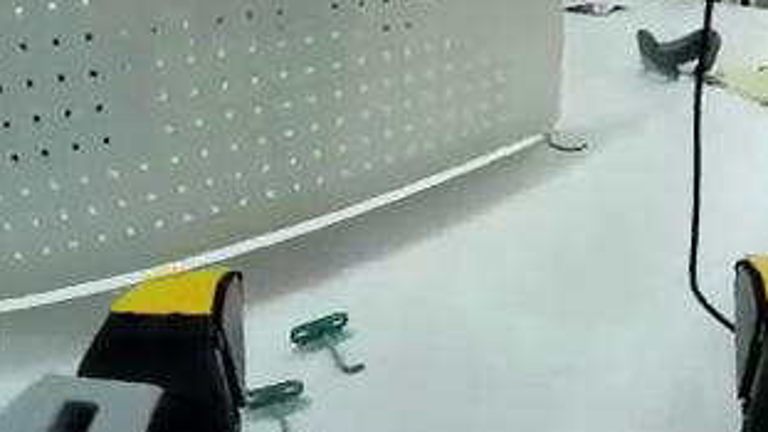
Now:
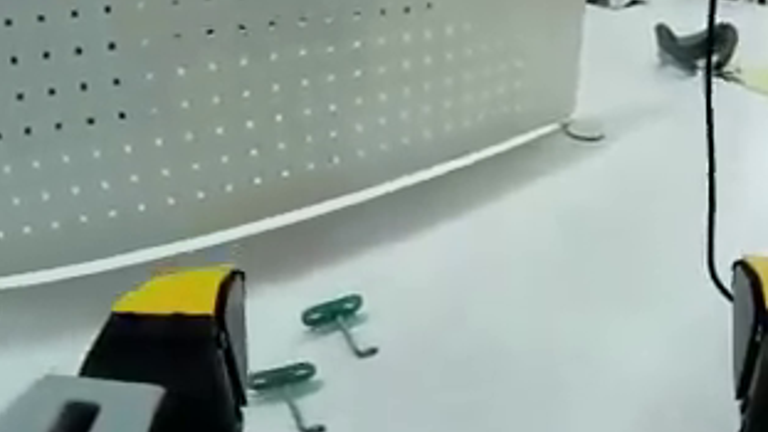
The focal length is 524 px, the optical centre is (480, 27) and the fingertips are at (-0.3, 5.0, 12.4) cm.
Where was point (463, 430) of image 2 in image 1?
out of view
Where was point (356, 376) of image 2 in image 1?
[345, 392]
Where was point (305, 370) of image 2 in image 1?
[294, 388]
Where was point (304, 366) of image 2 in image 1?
[293, 384]
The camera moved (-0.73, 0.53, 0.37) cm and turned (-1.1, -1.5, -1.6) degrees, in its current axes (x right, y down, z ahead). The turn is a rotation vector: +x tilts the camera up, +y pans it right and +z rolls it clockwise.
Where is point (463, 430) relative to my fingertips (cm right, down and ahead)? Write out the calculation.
In image 1: out of view, so can't triangulate
Depth by eye ~ 22.6 cm
Right of the camera ~ -1.0 cm
Down from the camera ~ 22.3 cm
From the fingertips = (right, down, depth) - fingertips = (-1.0, 22.3, 22.6) - (-0.3, 5.0, 12.4) = (-0.7, 17.3, 10.2) cm
Between the fingers? no
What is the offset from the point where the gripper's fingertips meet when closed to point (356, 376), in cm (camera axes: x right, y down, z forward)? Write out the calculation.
In image 1: (345, 392)
Lens distortion: too large to triangulate
Depth by eye ~ 26.1 cm
Right of the camera ~ -7.5 cm
Down from the camera ~ 21.3 cm
From the fingertips = (right, down, depth) - fingertips = (-7.5, 21.3, 26.1) - (-0.3, 5.0, 12.4) = (-7.2, 16.3, 13.7) cm
Between the fingers? no
